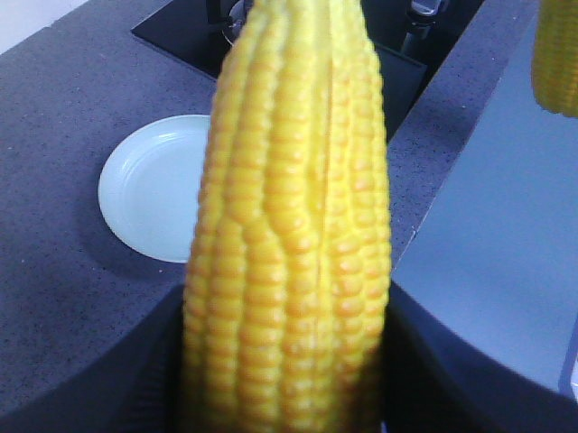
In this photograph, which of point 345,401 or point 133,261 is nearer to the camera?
point 345,401

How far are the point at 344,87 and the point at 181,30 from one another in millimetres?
640

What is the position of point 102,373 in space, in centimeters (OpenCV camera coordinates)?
(-2.9, 3.0, 7.6)

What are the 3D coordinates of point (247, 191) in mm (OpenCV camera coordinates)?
(-5, -1, 87)

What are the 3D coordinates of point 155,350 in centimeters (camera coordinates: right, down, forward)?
(-2.2, 2.8, 8.3)

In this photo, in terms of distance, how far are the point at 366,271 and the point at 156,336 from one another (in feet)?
0.144

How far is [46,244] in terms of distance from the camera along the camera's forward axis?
0.473 metres

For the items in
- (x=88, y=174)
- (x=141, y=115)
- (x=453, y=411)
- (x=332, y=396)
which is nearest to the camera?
(x=453, y=411)

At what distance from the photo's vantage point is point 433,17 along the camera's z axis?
70.6 cm

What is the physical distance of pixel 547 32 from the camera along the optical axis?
204 mm

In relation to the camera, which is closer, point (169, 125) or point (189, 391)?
point (189, 391)

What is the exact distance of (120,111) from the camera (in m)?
0.581

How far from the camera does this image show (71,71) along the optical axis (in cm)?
61.3

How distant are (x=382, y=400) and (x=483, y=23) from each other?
76.7 centimetres

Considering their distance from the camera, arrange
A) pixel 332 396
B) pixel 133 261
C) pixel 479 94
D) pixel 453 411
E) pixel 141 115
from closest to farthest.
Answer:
pixel 453 411
pixel 332 396
pixel 133 261
pixel 141 115
pixel 479 94

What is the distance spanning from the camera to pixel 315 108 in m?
0.088

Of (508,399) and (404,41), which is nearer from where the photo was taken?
(508,399)

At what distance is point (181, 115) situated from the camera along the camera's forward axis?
585 mm

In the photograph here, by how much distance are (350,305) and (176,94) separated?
561mm

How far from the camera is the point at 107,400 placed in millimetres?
67

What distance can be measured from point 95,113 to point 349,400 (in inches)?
22.20

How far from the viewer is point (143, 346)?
8.4cm

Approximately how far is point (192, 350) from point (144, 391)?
1.9cm
